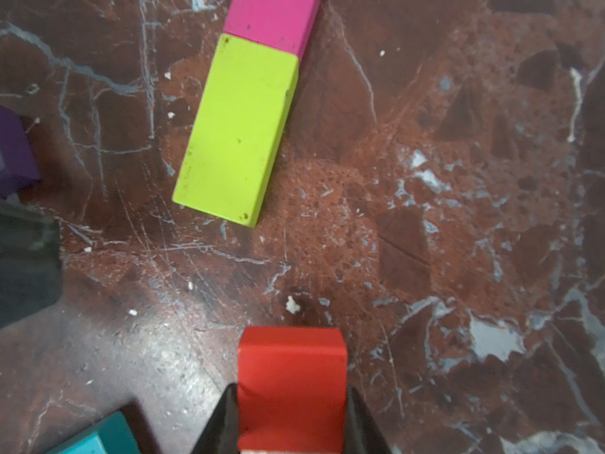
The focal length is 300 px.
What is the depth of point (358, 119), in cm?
11.8
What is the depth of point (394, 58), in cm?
11.8
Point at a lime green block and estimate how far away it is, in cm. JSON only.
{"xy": [250, 87], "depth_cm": 10.5}
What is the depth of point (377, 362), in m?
0.12
